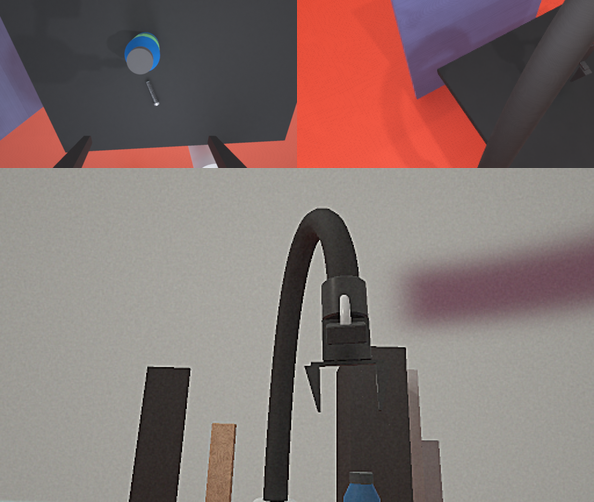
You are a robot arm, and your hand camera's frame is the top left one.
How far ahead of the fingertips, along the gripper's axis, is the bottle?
approximately 8.1 cm
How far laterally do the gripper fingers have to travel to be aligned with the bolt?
0.7 cm to the right
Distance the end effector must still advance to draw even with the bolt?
approximately 17.3 cm
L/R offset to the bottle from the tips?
0.8 cm to the left
